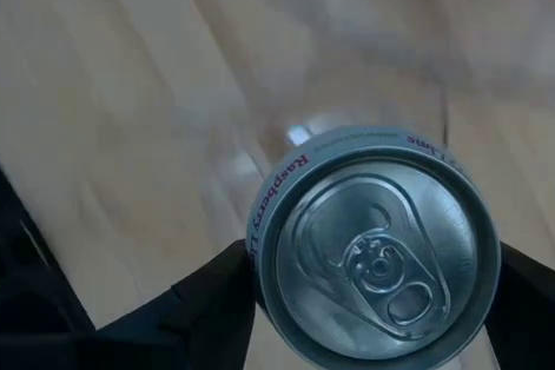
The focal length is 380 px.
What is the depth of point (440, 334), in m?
0.087
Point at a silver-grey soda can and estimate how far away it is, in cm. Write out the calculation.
Location: (372, 244)
Edge pixels: (258, 284), (490, 221)
Apparent size = √((490 - 258)² + (284 - 221)²) = 240 px
True size ≈ 5.3 cm
Depth = focal length · true size / apparent size = 380 · 5.3 / 240 = 8.4 cm
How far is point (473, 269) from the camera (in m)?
0.086
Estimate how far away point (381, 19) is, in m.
0.254
